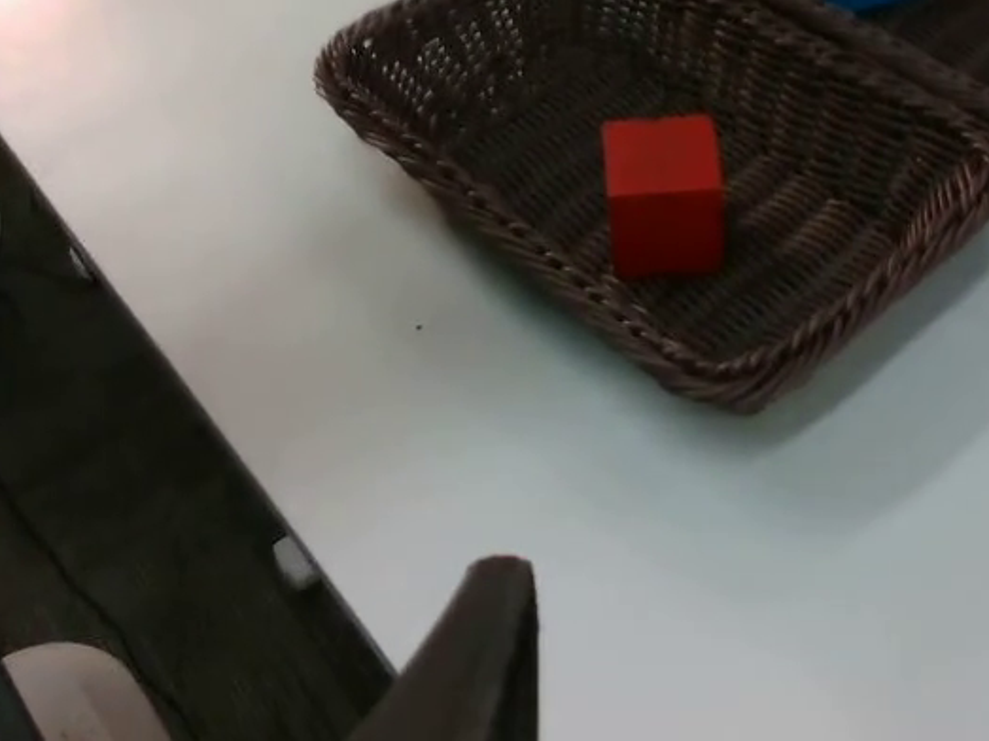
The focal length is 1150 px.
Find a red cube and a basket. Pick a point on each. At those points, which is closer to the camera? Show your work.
Red cube: at (660, 163), depth ≈ 49.0 cm
Basket: at (485, 80), depth ≈ 60.6 cm
Depths: 49.0 < 60.6
Answer: red cube
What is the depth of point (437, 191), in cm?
49.4
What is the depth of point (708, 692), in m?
0.40
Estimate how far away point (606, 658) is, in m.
0.41
